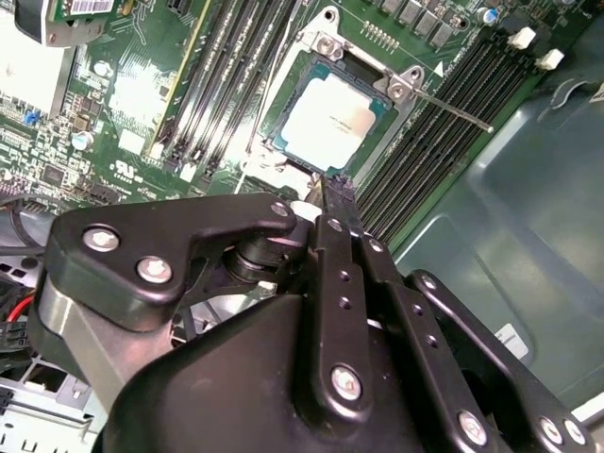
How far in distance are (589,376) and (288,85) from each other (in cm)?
18.2

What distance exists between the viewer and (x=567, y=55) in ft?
0.653

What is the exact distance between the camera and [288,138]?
213mm

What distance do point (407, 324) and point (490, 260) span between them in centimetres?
12.2

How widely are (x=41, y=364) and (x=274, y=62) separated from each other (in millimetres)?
231

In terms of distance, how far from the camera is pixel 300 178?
0.229 meters

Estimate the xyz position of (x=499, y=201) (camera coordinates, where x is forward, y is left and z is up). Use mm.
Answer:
(201, -107, 12)

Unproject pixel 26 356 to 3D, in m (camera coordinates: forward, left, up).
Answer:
(0.225, 0.167, -0.080)

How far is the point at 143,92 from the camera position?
0.206 m

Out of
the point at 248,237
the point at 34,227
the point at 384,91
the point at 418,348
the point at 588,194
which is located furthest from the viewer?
the point at 34,227

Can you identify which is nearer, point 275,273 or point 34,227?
point 275,273

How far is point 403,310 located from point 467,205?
15.3cm

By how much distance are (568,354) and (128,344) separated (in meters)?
0.144

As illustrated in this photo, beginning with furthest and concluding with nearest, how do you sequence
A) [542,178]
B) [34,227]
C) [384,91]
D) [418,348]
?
1. [34,227]
2. [384,91]
3. [542,178]
4. [418,348]

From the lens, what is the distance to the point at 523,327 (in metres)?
0.154

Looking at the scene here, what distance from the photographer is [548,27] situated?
0.192m

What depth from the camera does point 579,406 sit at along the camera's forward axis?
0.377 feet

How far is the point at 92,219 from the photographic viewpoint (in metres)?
0.074

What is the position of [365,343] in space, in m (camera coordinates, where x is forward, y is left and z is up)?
(0.074, -0.013, -0.024)

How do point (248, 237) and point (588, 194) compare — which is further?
point (588, 194)

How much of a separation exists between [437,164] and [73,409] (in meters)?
0.267

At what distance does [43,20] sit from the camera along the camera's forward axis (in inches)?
5.03

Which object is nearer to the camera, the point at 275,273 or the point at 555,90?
the point at 275,273
